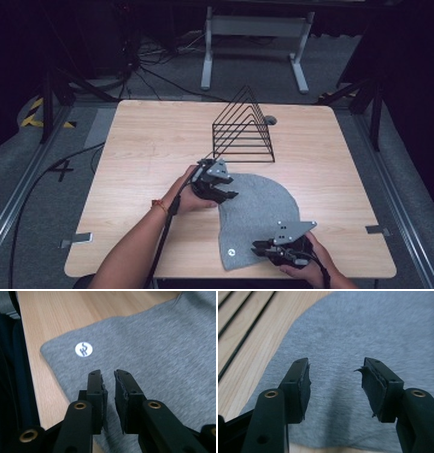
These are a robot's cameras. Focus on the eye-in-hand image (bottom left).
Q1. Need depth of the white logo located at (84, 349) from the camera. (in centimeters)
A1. ~20.2 centimeters

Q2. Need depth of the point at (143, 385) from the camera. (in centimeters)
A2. ~18.6 centimeters

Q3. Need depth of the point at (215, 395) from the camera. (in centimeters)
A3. ~18.5 centimeters

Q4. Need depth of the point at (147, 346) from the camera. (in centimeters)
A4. ~21.8 centimeters

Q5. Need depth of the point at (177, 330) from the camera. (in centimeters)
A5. ~23.9 centimeters

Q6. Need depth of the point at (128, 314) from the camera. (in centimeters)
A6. ~25.0 centimeters

